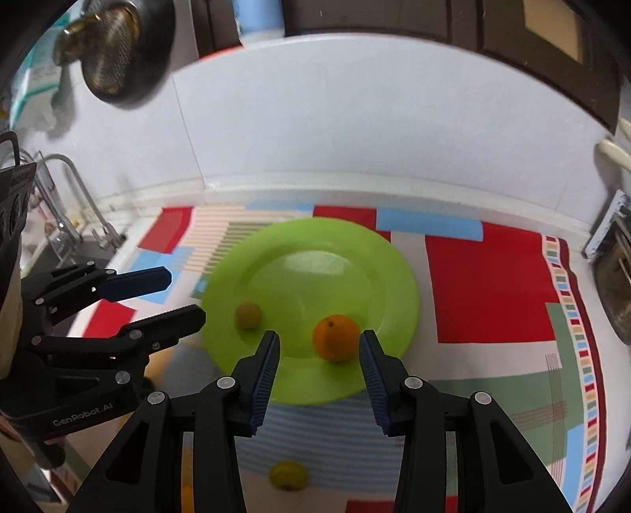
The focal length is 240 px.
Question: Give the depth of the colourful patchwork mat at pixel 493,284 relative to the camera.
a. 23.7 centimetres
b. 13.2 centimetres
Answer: a

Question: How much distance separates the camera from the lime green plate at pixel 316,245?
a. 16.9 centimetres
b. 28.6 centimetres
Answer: b

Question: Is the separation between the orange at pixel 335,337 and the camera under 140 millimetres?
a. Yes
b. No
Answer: b

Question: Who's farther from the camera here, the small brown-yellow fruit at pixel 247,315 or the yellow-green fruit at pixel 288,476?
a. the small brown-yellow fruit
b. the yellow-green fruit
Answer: a

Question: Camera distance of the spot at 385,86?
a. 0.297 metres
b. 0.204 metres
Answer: b

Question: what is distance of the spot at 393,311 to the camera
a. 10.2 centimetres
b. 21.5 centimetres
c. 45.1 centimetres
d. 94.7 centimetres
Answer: b

